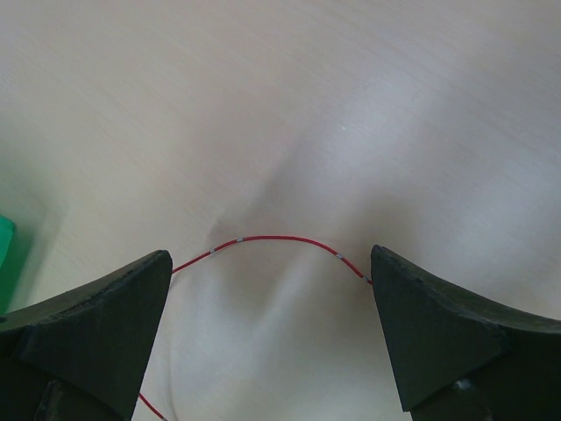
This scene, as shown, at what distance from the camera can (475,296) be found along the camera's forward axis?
0.304ft

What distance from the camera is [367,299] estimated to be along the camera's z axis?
0.527 feet

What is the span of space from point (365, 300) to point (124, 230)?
13.2 centimetres

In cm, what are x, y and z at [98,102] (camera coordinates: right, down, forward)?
(-10.1, -6.1, 18.9)

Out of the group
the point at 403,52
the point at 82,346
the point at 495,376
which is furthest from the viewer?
the point at 403,52

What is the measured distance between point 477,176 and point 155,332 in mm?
147

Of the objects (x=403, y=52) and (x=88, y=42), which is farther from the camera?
(x=88, y=42)

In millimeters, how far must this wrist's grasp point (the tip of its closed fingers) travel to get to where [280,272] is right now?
23

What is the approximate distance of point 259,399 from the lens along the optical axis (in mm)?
174

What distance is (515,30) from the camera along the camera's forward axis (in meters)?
0.144

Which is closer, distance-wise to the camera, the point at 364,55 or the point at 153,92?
the point at 364,55

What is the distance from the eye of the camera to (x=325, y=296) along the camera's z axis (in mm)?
165

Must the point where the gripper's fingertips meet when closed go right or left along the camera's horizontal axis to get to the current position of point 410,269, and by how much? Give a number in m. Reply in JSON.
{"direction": "right", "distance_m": 0.048}

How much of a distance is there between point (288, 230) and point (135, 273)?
0.075m

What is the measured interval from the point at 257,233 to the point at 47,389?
11.0 cm

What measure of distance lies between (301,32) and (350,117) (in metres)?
0.047

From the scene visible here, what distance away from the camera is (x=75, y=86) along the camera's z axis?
0.192 meters

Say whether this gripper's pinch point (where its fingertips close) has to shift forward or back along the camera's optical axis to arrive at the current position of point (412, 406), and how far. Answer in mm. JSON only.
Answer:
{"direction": "back", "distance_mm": 44}

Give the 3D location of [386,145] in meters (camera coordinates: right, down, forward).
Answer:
(0.047, -0.031, 0.157)

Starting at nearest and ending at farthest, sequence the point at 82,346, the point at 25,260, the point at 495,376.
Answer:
the point at 495,376, the point at 82,346, the point at 25,260

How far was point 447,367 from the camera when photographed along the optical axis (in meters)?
0.082

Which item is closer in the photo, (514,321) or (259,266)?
(514,321)

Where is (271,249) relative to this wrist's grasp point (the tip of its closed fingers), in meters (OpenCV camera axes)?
(0.000, -0.001, 0.021)

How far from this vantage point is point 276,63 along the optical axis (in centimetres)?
16.6

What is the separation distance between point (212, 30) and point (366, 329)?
0.540ft

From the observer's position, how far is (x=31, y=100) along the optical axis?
0.652 feet

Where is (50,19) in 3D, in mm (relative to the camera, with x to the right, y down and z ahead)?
(-132, -110, 194)
